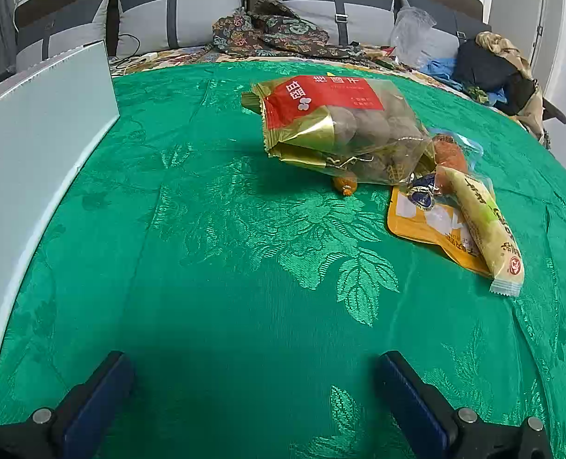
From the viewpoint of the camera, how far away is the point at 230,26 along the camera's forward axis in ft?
2.826

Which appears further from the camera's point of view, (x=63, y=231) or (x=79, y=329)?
(x=63, y=231)

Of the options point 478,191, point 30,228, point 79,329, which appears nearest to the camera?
point 79,329

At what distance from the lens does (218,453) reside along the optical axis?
0.258 ft

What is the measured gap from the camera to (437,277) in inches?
5.71

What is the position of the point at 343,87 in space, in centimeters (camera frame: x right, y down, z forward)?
(3.7, -8.5, 15.4)

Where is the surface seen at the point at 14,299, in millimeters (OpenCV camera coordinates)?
(-154, 34, 108)

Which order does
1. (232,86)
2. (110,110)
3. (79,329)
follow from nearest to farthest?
(79,329)
(110,110)
(232,86)

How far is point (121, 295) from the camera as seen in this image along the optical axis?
12.1 centimetres

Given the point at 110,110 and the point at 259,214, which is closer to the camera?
the point at 259,214

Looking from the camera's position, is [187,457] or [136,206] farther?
[136,206]

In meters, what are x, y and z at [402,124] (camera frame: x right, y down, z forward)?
(0.073, -0.066, 0.157)

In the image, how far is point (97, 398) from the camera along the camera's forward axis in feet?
0.210

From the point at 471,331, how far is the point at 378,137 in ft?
0.380

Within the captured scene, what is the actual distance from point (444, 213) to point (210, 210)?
6.15 inches

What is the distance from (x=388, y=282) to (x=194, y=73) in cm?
41.5

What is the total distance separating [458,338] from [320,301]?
3.02 inches

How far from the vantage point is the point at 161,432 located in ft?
0.265

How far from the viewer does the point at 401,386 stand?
0.273ft

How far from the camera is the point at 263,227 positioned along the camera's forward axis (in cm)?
16.0

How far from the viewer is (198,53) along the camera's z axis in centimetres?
83.5

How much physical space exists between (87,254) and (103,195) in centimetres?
5.5

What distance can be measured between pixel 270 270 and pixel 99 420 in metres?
0.101
